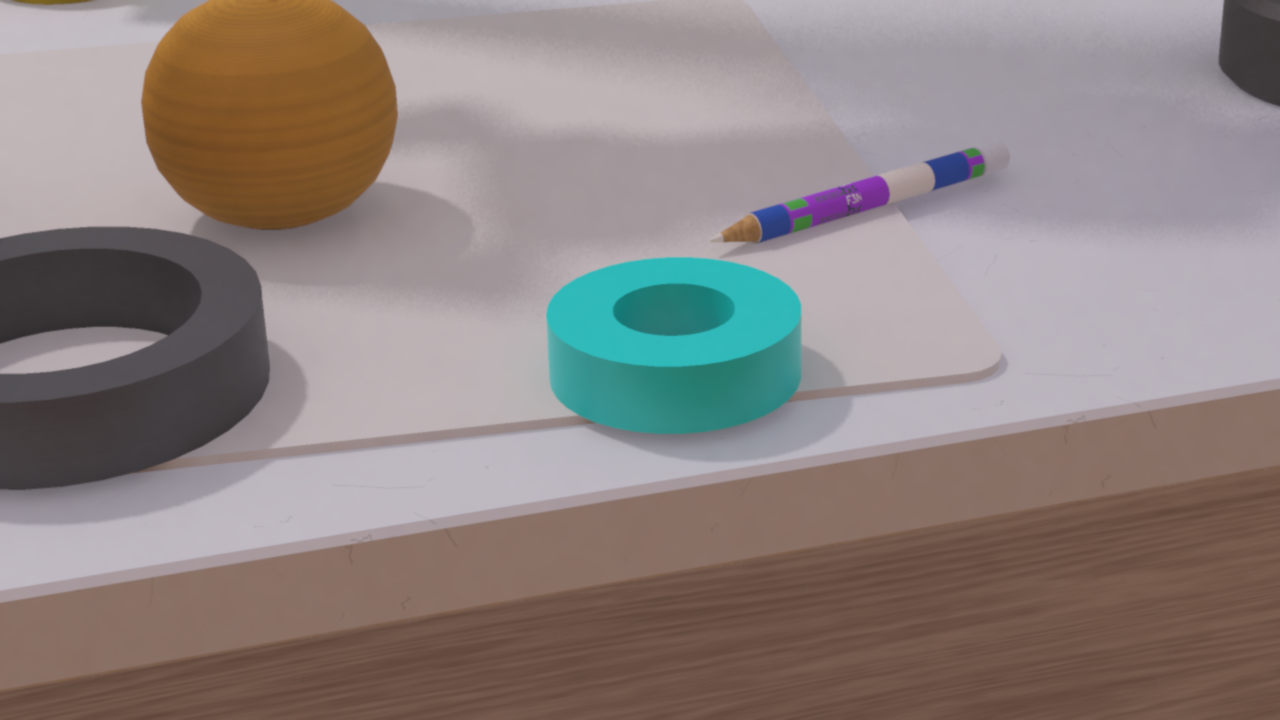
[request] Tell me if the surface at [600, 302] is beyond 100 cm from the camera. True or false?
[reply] False
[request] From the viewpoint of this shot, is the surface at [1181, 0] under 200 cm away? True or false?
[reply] True
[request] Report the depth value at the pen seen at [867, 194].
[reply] Roughly 69.5 cm
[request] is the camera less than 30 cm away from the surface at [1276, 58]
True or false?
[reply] False
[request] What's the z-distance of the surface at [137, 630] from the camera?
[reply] Roughly 53.6 cm
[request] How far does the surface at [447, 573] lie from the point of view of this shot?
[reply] Roughly 55.3 cm
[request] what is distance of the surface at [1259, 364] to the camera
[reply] Roughly 60.8 cm
